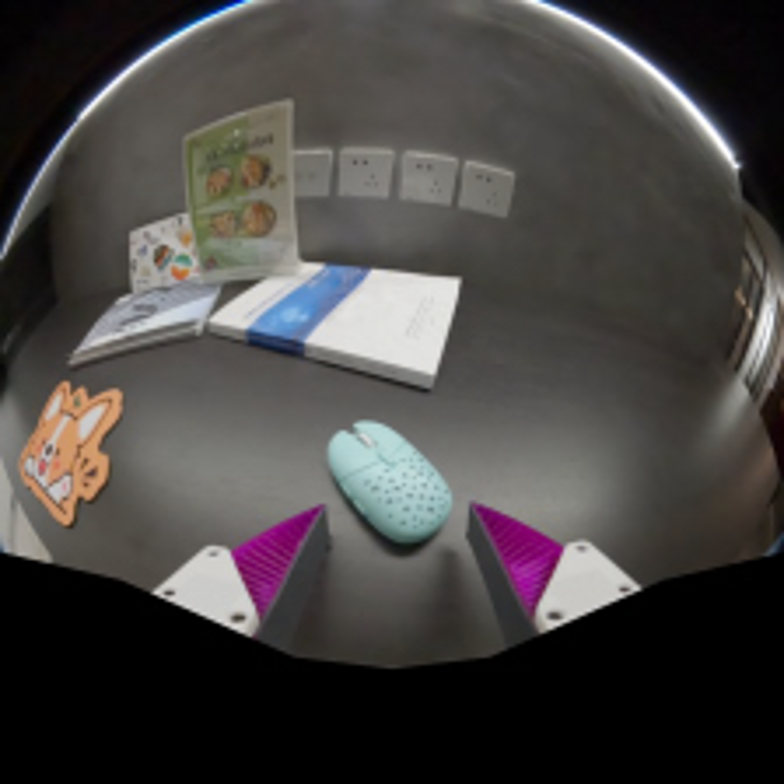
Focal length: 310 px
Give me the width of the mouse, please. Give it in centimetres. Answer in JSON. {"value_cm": 5.9}
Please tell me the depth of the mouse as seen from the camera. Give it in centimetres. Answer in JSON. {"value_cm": 19.7}
